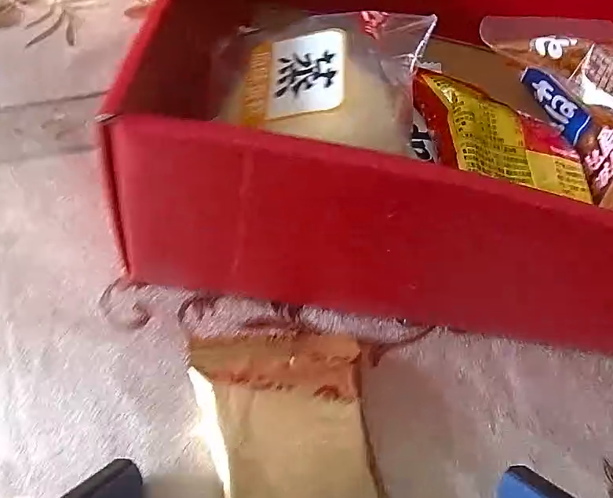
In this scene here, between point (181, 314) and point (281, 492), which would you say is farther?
point (181, 314)

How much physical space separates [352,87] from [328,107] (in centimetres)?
1.1

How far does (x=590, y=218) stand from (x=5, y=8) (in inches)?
11.25

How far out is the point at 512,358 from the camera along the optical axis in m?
0.19

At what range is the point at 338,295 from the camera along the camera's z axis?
0.18 meters

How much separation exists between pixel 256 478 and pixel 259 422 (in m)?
0.02

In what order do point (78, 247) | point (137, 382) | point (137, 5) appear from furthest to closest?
point (137, 5) → point (78, 247) → point (137, 382)

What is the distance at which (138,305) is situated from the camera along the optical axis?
17.7 cm

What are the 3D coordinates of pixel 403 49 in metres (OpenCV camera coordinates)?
(0.033, -0.071, 0.196)

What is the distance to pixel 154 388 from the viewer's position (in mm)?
162

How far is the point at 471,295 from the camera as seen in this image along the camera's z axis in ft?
0.56

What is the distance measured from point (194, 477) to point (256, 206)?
2.95 inches

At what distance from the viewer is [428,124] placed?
0.695 ft

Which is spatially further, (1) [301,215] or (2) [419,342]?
(2) [419,342]

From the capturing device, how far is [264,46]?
182 millimetres

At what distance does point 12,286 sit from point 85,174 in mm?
51

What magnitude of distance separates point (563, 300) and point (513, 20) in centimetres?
11.7

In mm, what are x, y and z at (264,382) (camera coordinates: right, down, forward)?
(-12, 37, 159)

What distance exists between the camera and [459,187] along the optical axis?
133 millimetres

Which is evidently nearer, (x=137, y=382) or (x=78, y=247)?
(x=137, y=382)

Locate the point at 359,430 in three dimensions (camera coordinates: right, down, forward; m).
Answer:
(0.014, 0.050, 0.156)

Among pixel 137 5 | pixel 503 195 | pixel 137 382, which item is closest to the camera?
pixel 503 195

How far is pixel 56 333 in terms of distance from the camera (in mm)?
166
